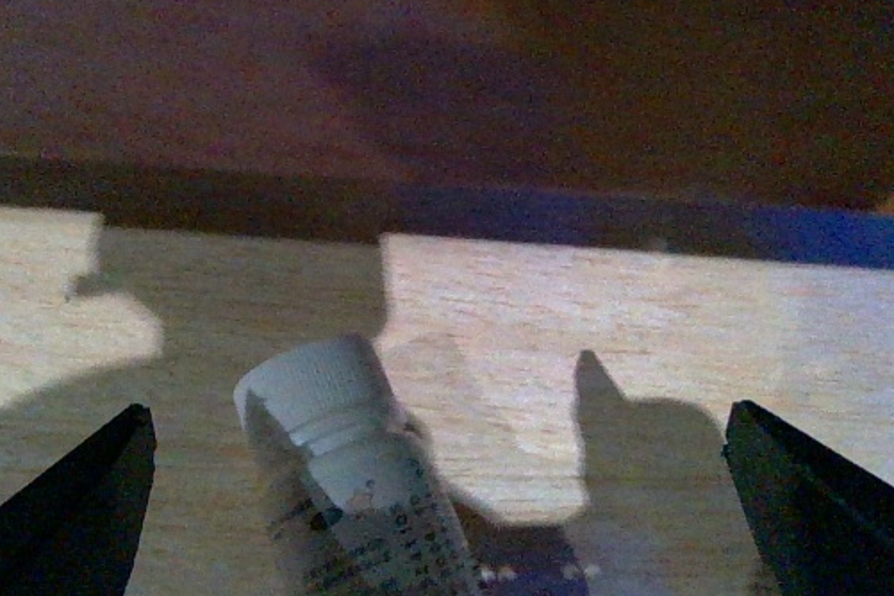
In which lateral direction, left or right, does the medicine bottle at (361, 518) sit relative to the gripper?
Left for the medicine bottle at (361, 518).
